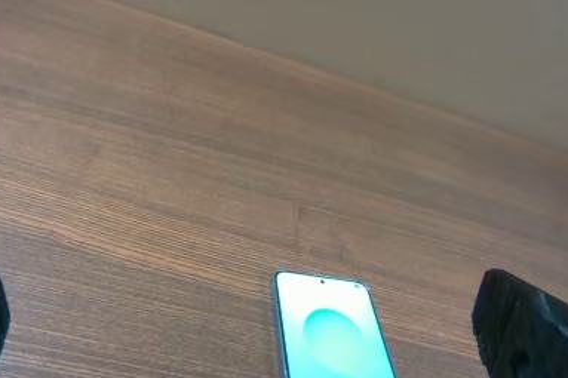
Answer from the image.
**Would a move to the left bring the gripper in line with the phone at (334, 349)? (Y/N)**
N

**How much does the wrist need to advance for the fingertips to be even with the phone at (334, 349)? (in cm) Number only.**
12.6

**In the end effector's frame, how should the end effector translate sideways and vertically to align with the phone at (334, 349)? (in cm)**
right by 5.4, down by 17.2

